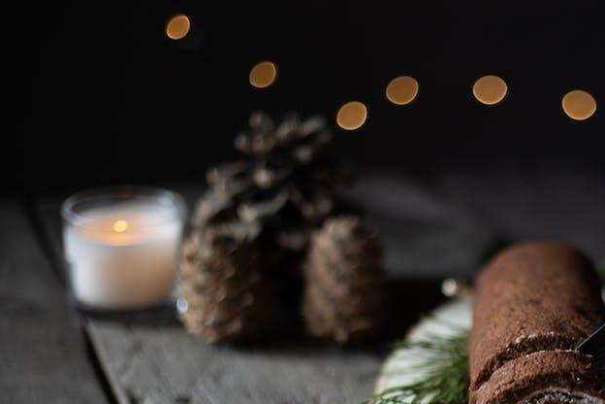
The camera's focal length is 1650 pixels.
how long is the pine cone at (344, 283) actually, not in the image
about 0.080 metres
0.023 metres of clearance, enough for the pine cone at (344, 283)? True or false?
false
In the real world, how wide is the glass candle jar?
about 0.077 metres
